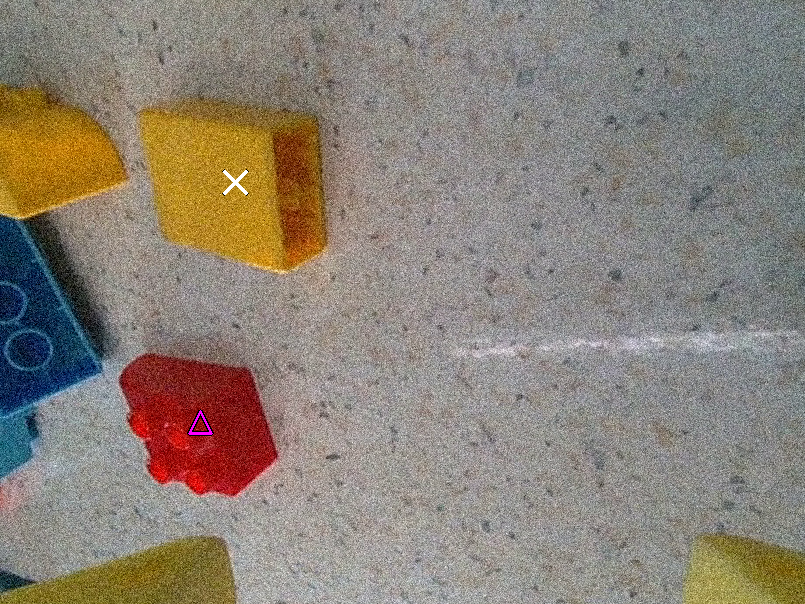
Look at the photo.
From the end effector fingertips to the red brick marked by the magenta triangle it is 11.5 centimeters.
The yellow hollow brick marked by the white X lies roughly 9.3 centimeters from the fingertips.
